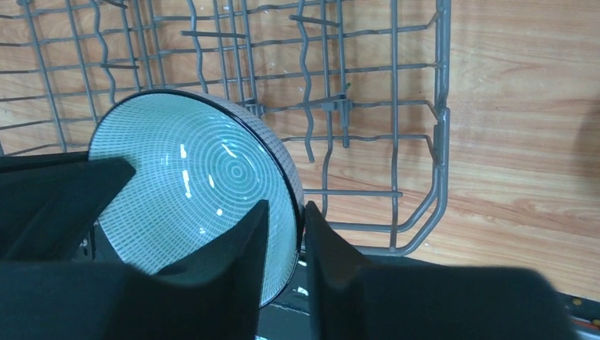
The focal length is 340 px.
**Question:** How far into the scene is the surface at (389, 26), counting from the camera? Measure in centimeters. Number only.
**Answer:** 27

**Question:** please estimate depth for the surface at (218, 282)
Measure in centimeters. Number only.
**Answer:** 6

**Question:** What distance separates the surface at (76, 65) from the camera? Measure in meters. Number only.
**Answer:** 0.37

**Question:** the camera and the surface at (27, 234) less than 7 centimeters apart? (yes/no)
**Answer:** No

